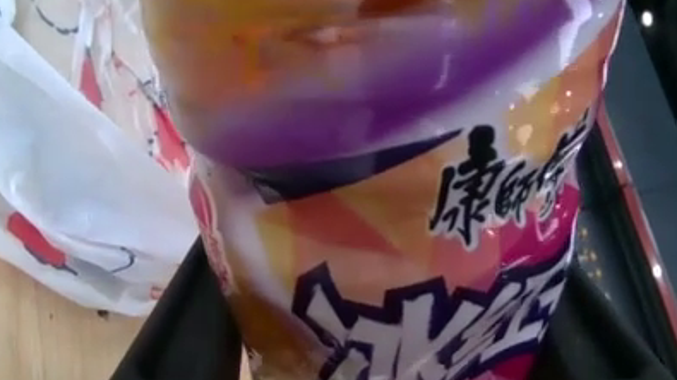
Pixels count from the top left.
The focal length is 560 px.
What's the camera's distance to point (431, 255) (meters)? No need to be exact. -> 0.07
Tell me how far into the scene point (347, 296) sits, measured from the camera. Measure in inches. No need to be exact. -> 3
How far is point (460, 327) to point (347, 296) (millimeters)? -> 17
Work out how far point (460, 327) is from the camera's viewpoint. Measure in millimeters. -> 76
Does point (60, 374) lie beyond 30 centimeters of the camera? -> no
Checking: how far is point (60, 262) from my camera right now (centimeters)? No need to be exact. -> 18
